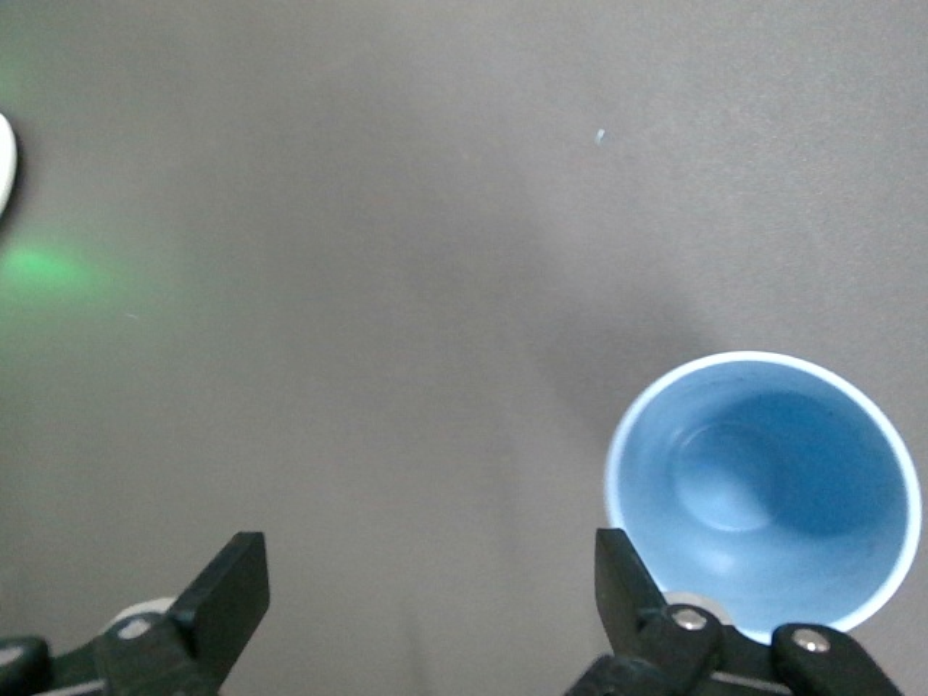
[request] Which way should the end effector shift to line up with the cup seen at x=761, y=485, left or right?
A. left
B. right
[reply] B. right
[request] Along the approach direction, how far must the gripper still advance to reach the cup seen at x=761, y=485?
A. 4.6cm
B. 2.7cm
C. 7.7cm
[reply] C. 7.7cm
